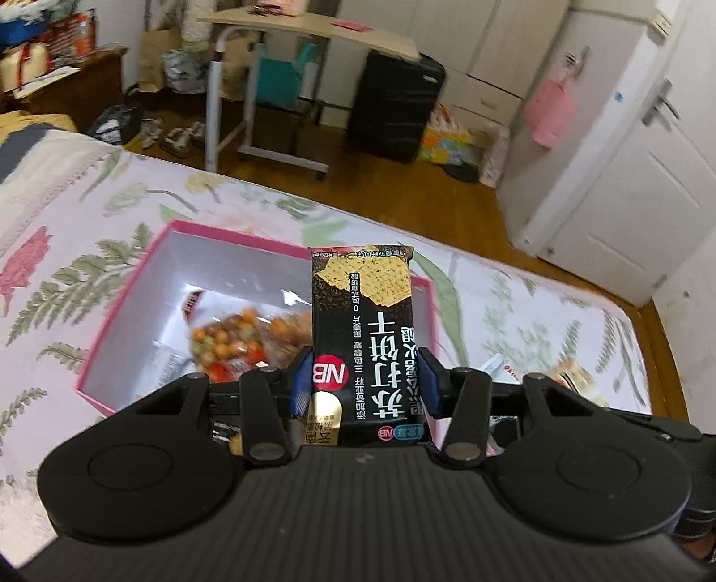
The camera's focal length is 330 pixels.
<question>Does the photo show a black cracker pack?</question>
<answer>Yes</answer>
